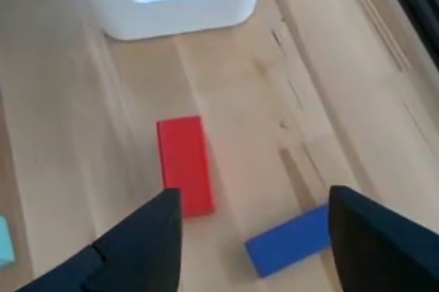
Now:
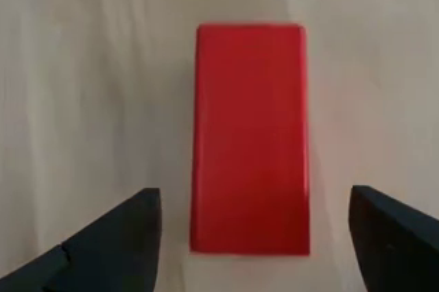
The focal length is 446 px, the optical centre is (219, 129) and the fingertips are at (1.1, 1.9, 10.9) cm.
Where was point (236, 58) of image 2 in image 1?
[175, 133]
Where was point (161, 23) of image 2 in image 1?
[139, 123]
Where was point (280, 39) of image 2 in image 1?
[192, 122]
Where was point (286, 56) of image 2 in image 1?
[195, 130]
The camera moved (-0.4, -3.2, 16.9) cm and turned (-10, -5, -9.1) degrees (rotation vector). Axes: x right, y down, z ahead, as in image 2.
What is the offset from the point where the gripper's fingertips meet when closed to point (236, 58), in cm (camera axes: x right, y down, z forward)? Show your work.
Same point in image 1: (175, 133)
Lens distortion: small
Without the rotation = (175, 133) rotated by (10, 5, 9.1) degrees = (220, 51)
Shift in x = 220 - 236 = -16 px
Pixels from centre = 220 - 219 = 1 px
Depth = (focal length * move right - pixels from centre * move ahead) / shift = (446 * (-0.4) - 1 * 16.9) / (-16) = (-178.4 - 16.9) / (-16) = -195.3 / (-16) = 12.2 cm
Right of the camera = (x - centre x) * depth / focal length = (236 - 219) * 12.2 / 446 = 0.5 cm
Down from the camera = (y - centre y) * depth / focal length = (58 - 129) * 12.2 / 446 = -1.9 cm
Offset = (right, down, depth) - fingertips = (0.5, -1.9, 12.2) - (1.1, 1.9, 10.9) = (-0.6, -3.8, 1.3) cm
Would closing now pinch that exact spot? no
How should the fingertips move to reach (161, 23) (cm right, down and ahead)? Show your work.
Same point in image 1: (139, 123)
Lens distortion: small
Without the rotation = (139, 123) rotated by (10, 5, 9.1) degrees = (186, 35)
Shift in x = 186 - 161 = 25 px
Pixels from centre = 186 - 219 = -33 px
Depth = (focal length * move right - pixels from centre * move ahead) / shift = (446 * (-0.4) - (-33) * 16.9) / 25 = (-178.4 - (-557.7)) / 25 = 379.3 / 25 = 15.2 cm
Right of the camera = (x - centre x) * depth / focal length = (161 - 219) * 15.2 / 446 = -2.0 cm
Down from the camera = (y - centre y) * depth / focal length = (23 - 129) * 15.2 / 446 = -3.6 cm
Offset = (right, down, depth) - fingertips = (-2.0, -3.6, 15.2) - (1.1, 1.9, 10.9) = (-3.1, -5.5, 4.3) cm
Would closing now pinch that exact spot? no
